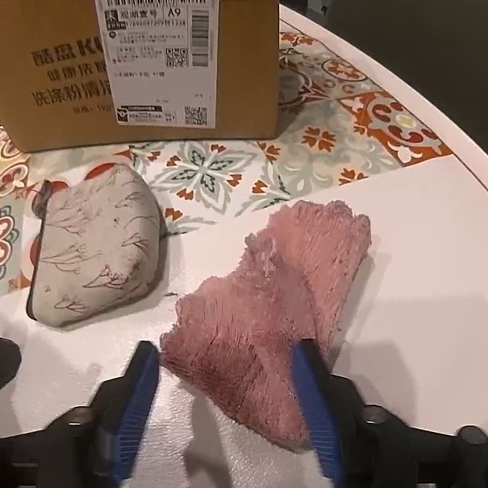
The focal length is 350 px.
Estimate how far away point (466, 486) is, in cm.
4.5
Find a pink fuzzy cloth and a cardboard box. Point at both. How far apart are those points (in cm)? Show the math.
Pink fuzzy cloth: at (230, 340), depth ≈ 13.2 cm
Cardboard box: at (28, 38), depth ≈ 17.3 cm
Offset in the image plane ≈ 22.3 cm
Depth offset = 17.3 - 13.2 = 4.1 cm
Straight-line distance = √(offset in the image plane² + depth offset²) = √(22.3² + 4.1²) = 22.7 cm
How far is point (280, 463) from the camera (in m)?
0.135
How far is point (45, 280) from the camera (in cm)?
18.4
